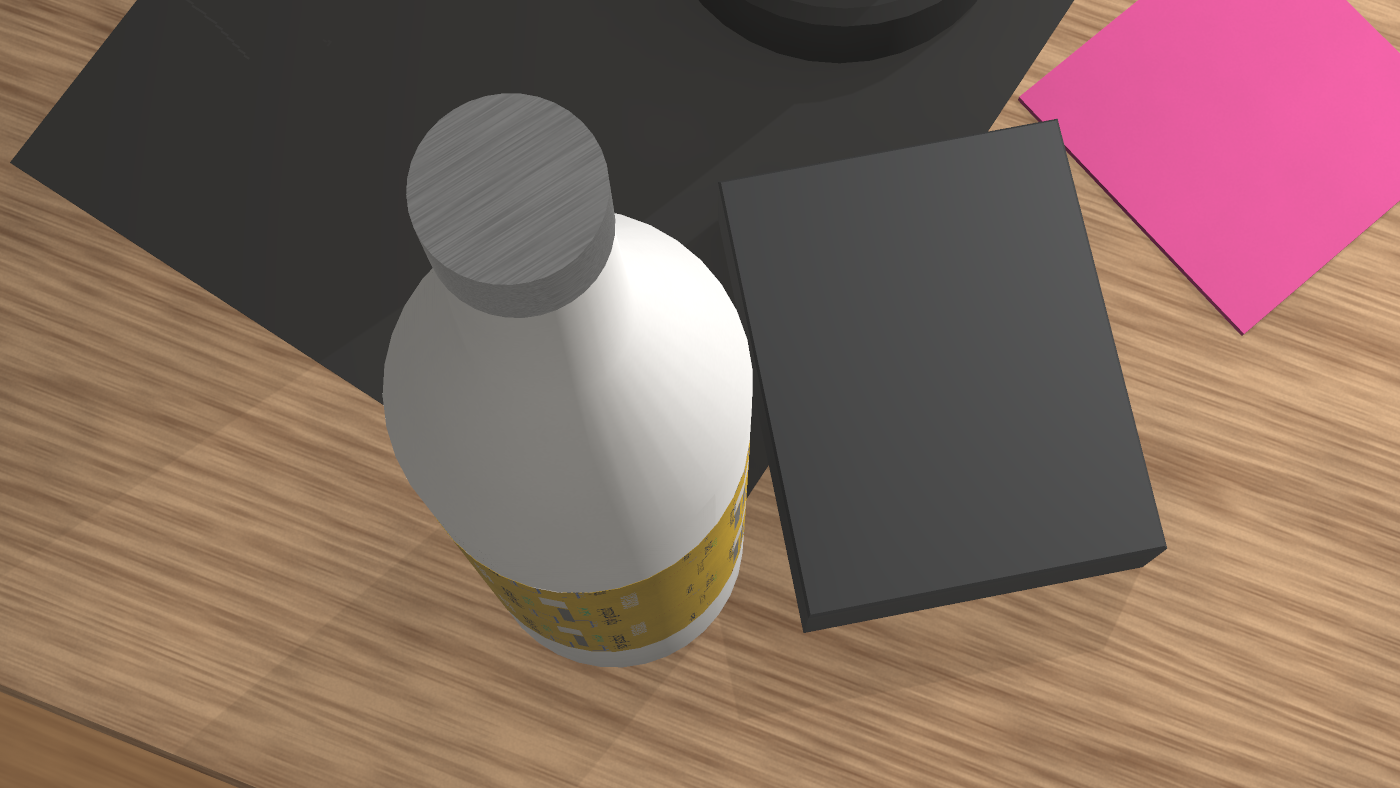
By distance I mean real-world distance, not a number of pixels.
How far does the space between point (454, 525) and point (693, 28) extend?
0.901ft

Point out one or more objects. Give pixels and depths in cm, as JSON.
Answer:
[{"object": "box", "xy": [936, 376], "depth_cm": 55.3}]

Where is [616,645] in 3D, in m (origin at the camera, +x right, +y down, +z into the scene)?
(-0.022, 0.067, 0.517)

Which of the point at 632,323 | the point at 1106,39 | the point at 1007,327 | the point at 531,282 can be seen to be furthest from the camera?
the point at 1106,39

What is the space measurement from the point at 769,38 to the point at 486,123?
327 mm

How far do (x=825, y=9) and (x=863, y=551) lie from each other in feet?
0.540

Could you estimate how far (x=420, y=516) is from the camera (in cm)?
58.0

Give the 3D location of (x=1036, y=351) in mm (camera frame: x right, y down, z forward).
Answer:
(96, -12, 555)

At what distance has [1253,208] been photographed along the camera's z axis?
0.599 metres

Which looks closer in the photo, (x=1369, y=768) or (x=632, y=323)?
(x=632, y=323)

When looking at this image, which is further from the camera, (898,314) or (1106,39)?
(1106,39)

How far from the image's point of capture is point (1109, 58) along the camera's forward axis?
611 mm

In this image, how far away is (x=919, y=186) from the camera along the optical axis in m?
0.567

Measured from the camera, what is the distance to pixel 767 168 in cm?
60.6

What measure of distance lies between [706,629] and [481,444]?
0.222 metres

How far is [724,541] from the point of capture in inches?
18.24

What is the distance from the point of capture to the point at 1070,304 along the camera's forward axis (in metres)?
0.558

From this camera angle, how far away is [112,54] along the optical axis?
61.8 cm
